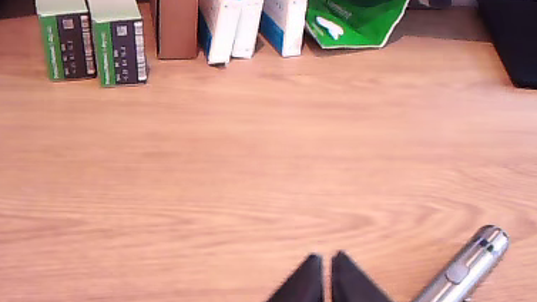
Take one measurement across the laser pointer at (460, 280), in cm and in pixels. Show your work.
Actual span ≈ 1.7 cm
Edges: (443, 268), (474, 290)
Apparent span = sqrt((474 - 443)^2 + (290 - 268)^2) = 38 px
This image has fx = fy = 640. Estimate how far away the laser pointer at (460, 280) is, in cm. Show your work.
Distance from the camera = focal length * actual span / apparent span = 640 * 1.7 / 38 = 28.6 cm
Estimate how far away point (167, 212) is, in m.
0.335
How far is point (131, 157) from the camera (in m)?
0.375
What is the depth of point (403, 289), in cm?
30.2
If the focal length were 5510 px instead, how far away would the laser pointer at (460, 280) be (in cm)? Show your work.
Distance from the camera = focal length * actual span / apparent span = 5510 * 1.7 / 38 = 246.5 cm
